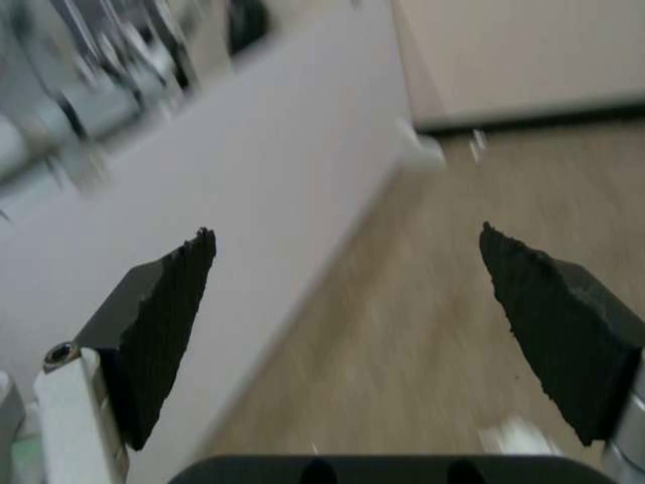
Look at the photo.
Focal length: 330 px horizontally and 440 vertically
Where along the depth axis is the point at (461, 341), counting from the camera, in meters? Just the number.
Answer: 0.571
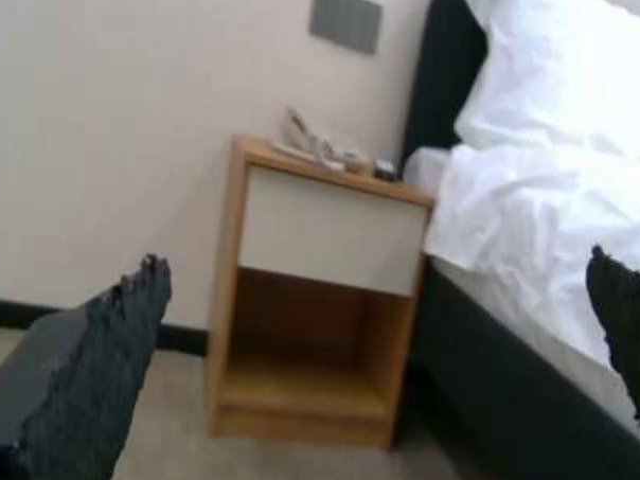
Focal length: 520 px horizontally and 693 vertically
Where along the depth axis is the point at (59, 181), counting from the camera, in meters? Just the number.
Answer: 1.193
